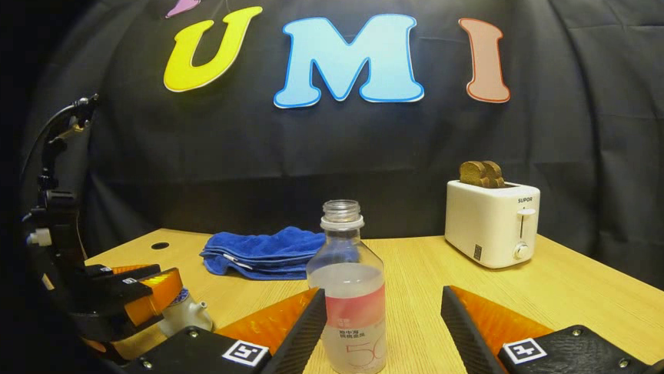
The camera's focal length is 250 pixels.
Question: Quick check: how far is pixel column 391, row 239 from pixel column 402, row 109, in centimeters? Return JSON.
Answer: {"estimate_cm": 33.8}

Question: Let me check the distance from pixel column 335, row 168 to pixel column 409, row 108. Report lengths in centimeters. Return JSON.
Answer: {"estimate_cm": 22.4}

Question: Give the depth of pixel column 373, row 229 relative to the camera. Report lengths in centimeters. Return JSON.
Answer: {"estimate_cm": 55.6}

